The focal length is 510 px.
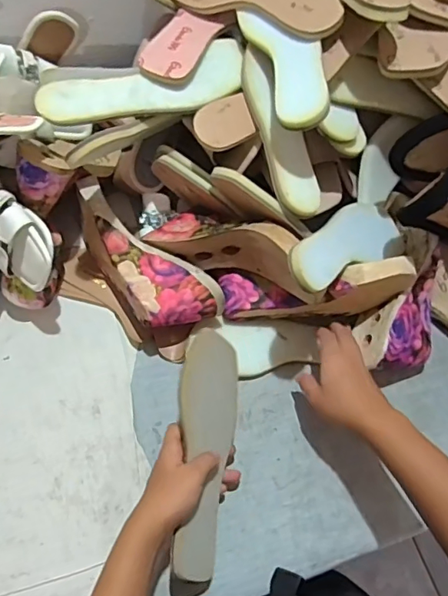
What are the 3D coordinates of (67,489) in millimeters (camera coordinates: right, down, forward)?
(-170, 208, 536)

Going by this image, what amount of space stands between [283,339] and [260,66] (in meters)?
0.31

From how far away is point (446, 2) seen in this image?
0.54 meters

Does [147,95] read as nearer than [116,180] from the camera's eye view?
Yes

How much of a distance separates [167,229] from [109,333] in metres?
0.14

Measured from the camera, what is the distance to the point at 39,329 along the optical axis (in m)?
0.62

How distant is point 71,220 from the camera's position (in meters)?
0.66

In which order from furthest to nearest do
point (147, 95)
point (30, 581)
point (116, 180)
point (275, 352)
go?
point (116, 180)
point (275, 352)
point (147, 95)
point (30, 581)

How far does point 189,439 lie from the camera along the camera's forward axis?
0.50 meters

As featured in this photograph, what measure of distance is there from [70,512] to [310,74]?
51.1 cm

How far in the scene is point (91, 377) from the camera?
0.59m

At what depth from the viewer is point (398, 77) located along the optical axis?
21.79 inches

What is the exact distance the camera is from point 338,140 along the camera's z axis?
22.27 inches

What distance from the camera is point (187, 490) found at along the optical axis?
45.5 centimetres

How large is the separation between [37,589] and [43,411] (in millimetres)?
183

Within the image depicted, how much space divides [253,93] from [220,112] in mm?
42

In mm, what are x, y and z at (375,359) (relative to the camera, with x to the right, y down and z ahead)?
(165, 68, 562)

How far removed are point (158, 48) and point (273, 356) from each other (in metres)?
0.37

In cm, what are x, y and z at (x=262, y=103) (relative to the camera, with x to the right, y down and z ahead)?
(4.0, -20.4, 55.3)

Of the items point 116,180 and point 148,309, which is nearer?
point 148,309

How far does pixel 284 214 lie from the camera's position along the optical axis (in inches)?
21.16

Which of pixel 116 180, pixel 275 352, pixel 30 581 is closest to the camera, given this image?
pixel 30 581

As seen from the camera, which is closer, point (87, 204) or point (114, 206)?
point (87, 204)
